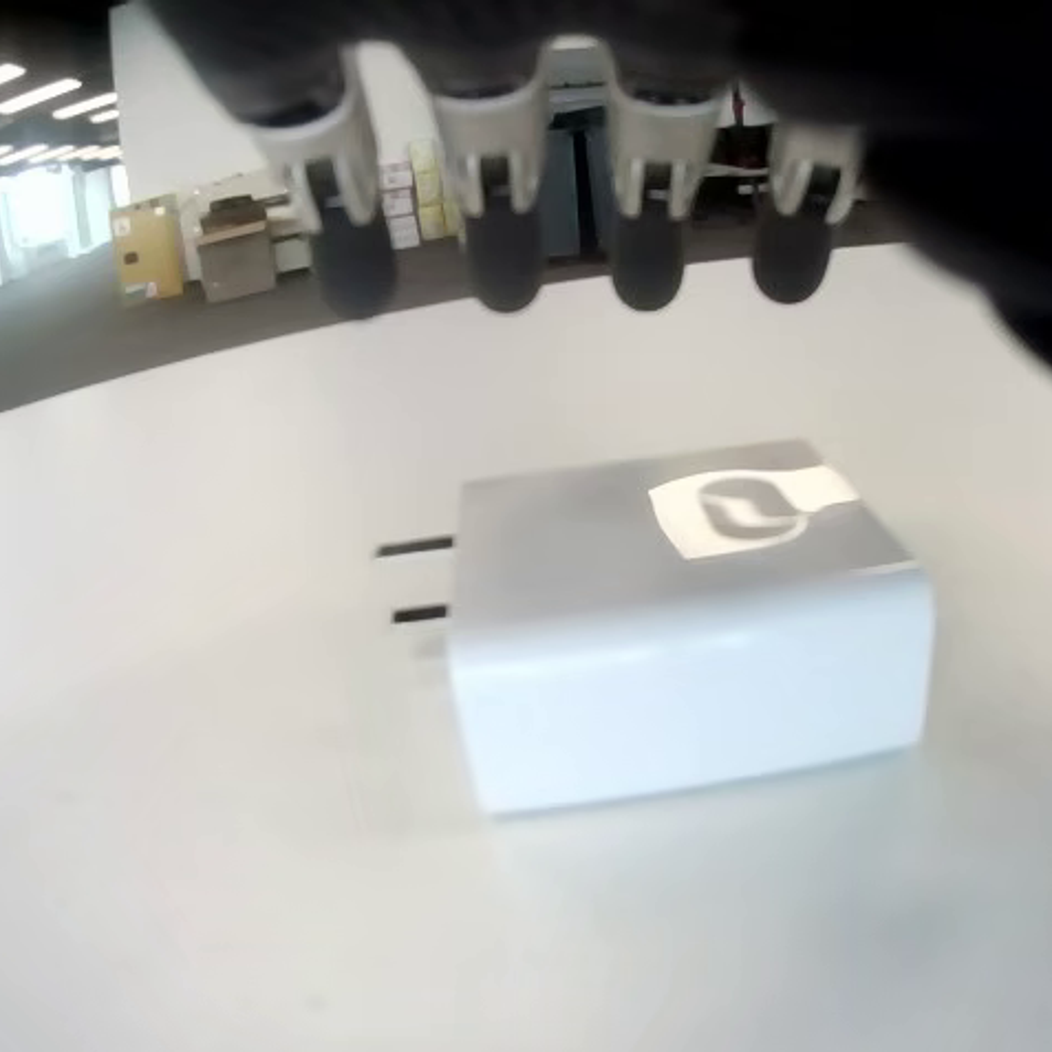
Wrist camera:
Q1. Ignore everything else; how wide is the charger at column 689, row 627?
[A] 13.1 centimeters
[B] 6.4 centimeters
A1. [B] 6.4 centimeters

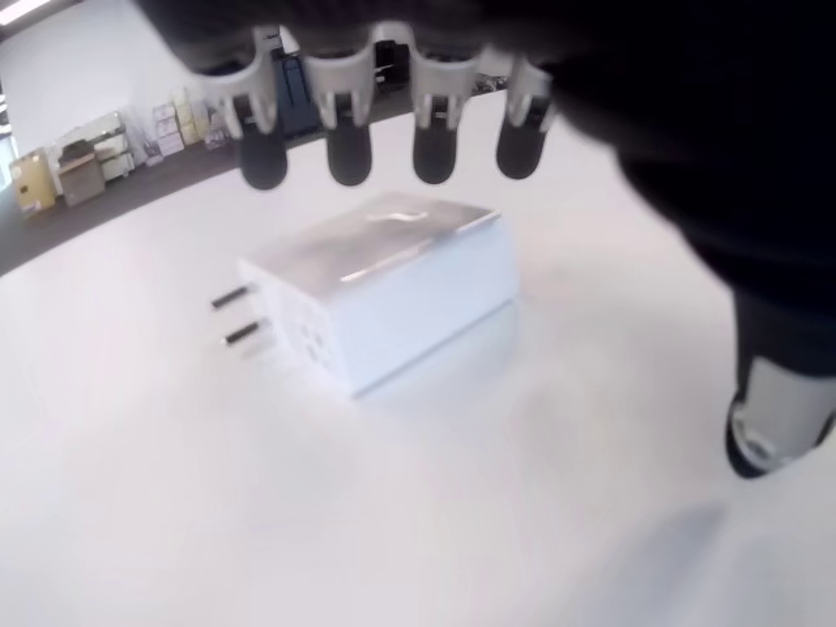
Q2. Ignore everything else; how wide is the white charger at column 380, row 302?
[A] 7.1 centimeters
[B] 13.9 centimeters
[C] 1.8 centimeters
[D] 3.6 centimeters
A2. [A] 7.1 centimeters

